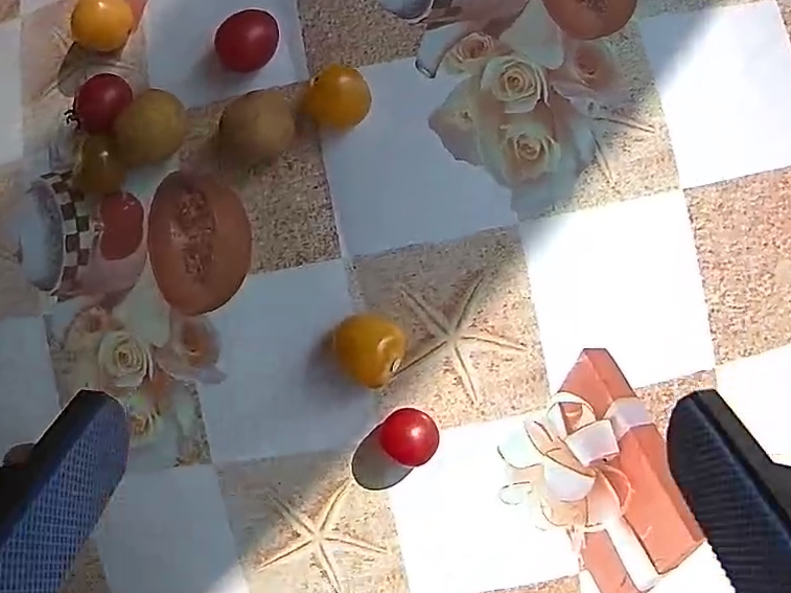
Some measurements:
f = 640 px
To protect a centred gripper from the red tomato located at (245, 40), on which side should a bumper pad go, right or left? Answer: left
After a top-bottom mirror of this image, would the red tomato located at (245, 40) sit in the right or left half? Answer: left
